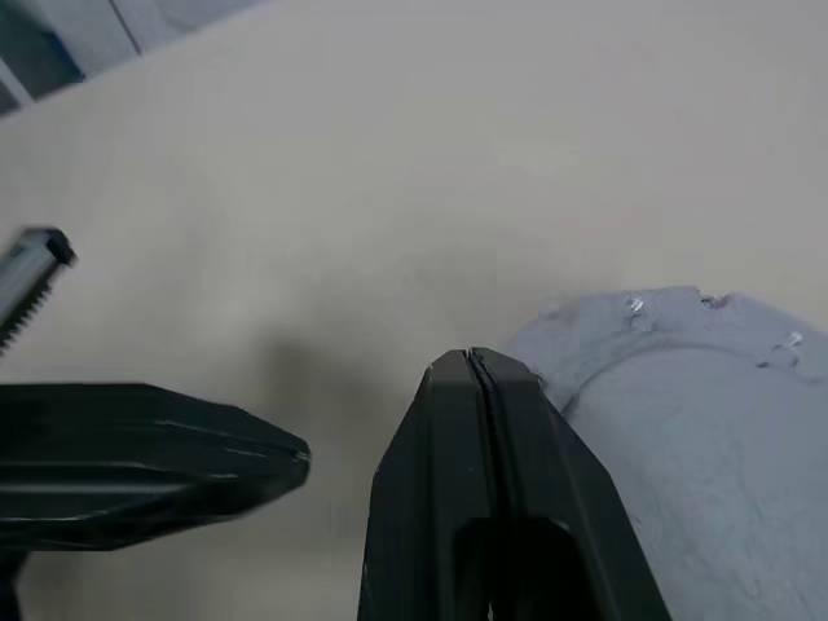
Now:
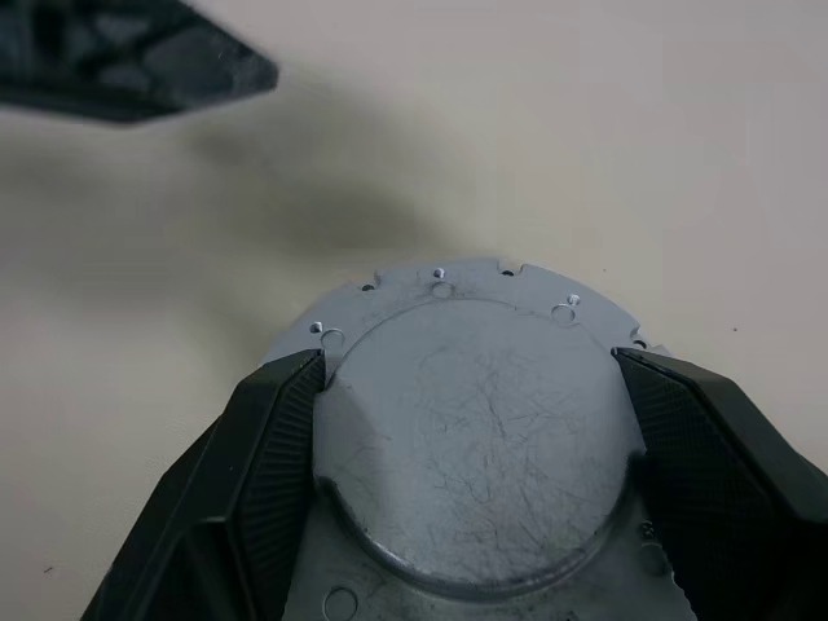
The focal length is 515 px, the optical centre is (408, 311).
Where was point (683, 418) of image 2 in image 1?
on the gripper
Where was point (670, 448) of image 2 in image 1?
on the gripper
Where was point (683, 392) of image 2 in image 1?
on the gripper
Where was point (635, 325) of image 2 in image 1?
out of view
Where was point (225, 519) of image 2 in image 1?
on the gripper
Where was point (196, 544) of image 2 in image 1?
on the gripper
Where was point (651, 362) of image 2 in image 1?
on the gripper
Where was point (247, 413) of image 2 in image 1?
on the gripper
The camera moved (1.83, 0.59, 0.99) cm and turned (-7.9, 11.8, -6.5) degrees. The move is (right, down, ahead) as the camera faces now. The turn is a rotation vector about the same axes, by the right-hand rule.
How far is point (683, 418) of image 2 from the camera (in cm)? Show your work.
Match in image 1: it moves with the camera, so can't triangulate
Depth by eye ≈ 7.5 cm
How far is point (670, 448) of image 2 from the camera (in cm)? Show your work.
Match in image 1: it moves with the camera, so can't triangulate
Depth by eye ≈ 7.8 cm
